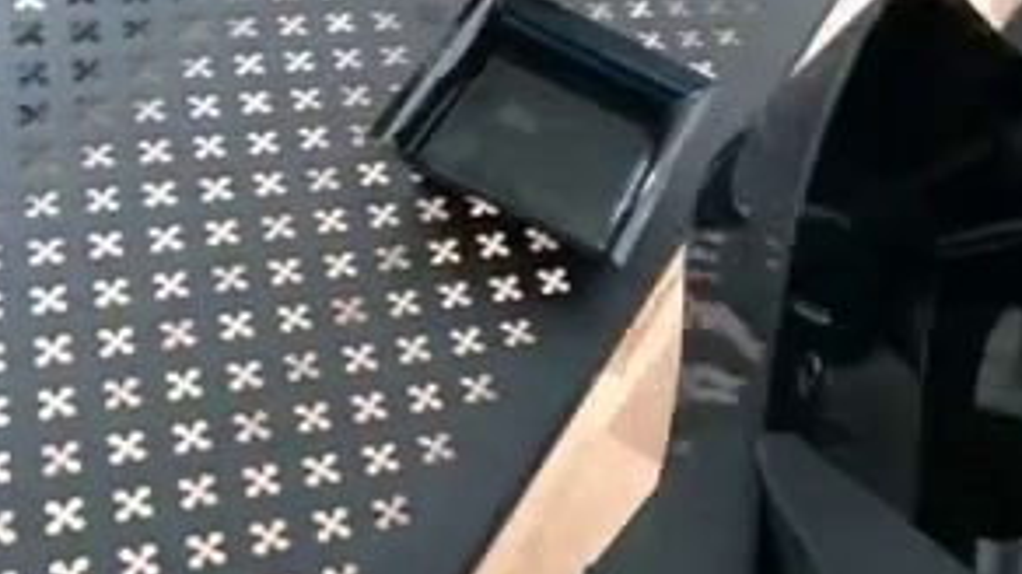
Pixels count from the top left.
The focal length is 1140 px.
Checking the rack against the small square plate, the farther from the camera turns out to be the small square plate.
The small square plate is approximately 5.7 cm in width.
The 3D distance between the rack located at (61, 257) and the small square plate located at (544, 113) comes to 10.7 cm.
